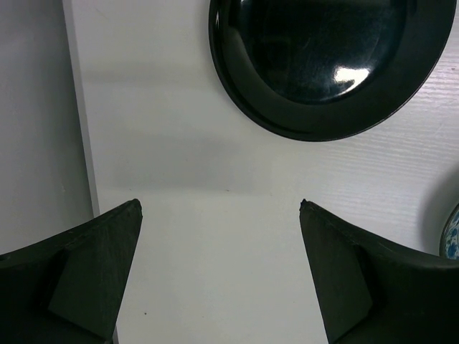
Input: How far should the end effector advance along its axis to be level with the black plate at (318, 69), in cm?
Output: 9.8 cm
Input: Give the horizontal offset in the image from the fingertips to the black plate. (in cm)
Output: right by 6.8 cm
